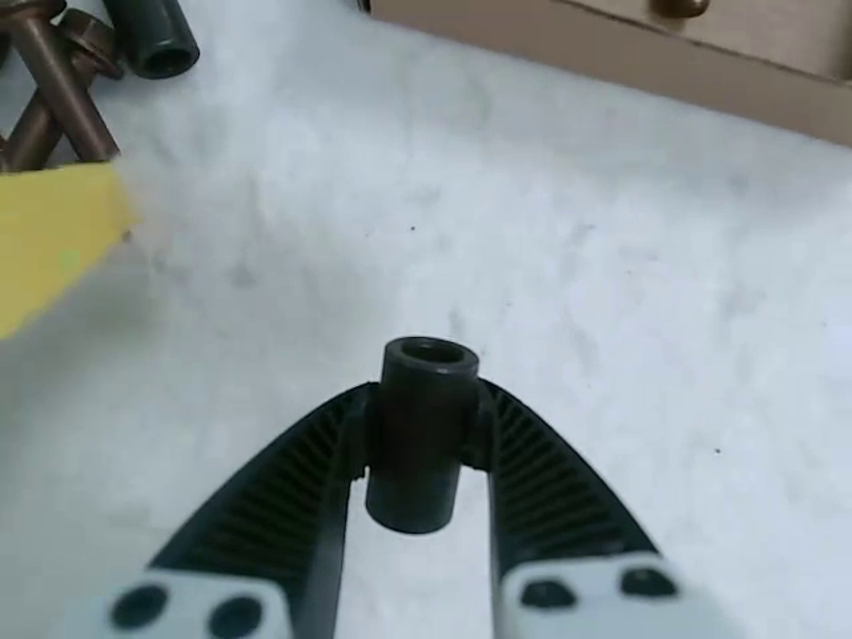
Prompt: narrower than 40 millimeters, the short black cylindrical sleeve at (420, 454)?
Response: Yes.

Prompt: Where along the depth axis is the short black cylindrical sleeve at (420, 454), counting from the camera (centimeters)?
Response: 11.8 centimeters, roughly.

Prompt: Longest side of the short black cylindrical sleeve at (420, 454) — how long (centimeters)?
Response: I make the short black cylindrical sleeve at (420, 454) about 4.0 centimeters.

